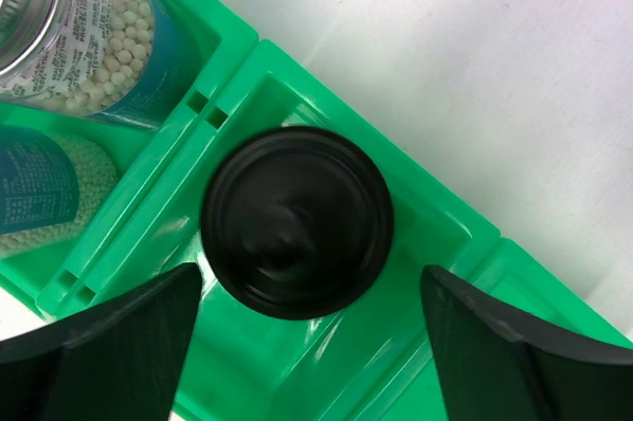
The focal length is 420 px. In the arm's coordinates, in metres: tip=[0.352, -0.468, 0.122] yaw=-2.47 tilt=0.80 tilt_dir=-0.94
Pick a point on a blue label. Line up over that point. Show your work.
Blue label: at (29, 191)
Where the gripper would land: (310, 272)
Offset right in the image ≈ -0.111 m
Offset up in the image ≈ 0.029 m
Image right, in the arm's axes = (cos(yaw), sin(yaw)) = (cos(-2.47), sin(-2.47)) = (-0.783, -0.622)
Image up, in the arm's axes = (-sin(yaw), cos(yaw)) = (0.622, -0.783)
Move = offset right × image right + offset up × image up = -0.111 × (-0.783, -0.622) + 0.029 × (0.622, -0.783) = (0.105, 0.046) m
Goal = tip + move = (0.352, -0.468) + (0.105, 0.046) = (0.457, -0.422) m
Distance to move = √(0.105² + 0.046²) = 0.115 m
Lined up before the move (within 0.02 m)? 0.115 ≥ 0.02, so no
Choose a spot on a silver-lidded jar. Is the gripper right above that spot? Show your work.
Silver-lidded jar: at (55, 29)
Where the gripper would land: (310, 272)
Offset right in the image ≈ -0.062 m
Offset up in the image ≈ 0.067 m
Image right, in the arm's axes = (cos(yaw), sin(yaw)) = (cos(-2.47), sin(-2.47)) = (-0.783, -0.622)
Image up, in the arm's axes = (-sin(yaw), cos(yaw)) = (0.622, -0.783)
Move = offset right × image right + offset up × image up = -0.062 × (-0.783, -0.622) + 0.067 × (0.622, -0.783) = (0.090, -0.014) m
Goal = tip + move = (0.352, -0.468) + (0.090, -0.014) = (0.442, -0.482) m
Distance to move = √(0.090² + (-0.014)²) = 0.091 m
Lined up (within 0.02 m)? 0.091 ≥ 0.02, so no
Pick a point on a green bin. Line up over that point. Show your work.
Green bin: at (341, 389)
Where the gripper would land: (310, 272)
Offset right in the image ≈ 0.012 m
Offset up in the image ≈ -0.053 m
Image right, in the arm's axes = (cos(yaw), sin(yaw)) = (cos(-2.47), sin(-2.47)) = (-0.783, -0.622)
Image up, in the arm's axes = (-sin(yaw), cos(yaw)) = (0.622, -0.783)
Move = offset right × image right + offset up × image up = 0.012 × (-0.783, -0.622) + (-0.053) × (0.622, -0.783) = (-0.042, 0.034) m
Goal = tip + move = (0.352, -0.468) + (-0.042, 0.034) = (0.310, -0.434) m
Distance to move = √((-0.042)² + 0.034²) = 0.054 m
Lined up before the move (within 0.02 m)? 0.054 ≥ 0.02, so no
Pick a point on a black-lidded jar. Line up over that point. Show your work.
Black-lidded jar: at (296, 222)
Where the gripper would land: (310, 272)
Offset right in the image ≈ -0.005 m
Offset up in the image ≈ 0.019 m
Image right, in the arm's axes = (cos(yaw), sin(yaw)) = (cos(-2.47), sin(-2.47)) = (-0.783, -0.622)
Image up, in the arm's axes = (-sin(yaw), cos(yaw)) = (0.622, -0.783)
Move = offset right × image right + offset up × image up = -0.005 × (-0.783, -0.622) + 0.019 × (0.622, -0.783) = (0.016, -0.012) m
Goal = tip + move = (0.352, -0.468) + (0.016, -0.012) = (0.368, -0.480) m
Distance to move = √(0.016² + (-0.012)²) = 0.02000 m
Lined up before the move (within 0.02 m)? 0.02000 ≥ 0.02, so no
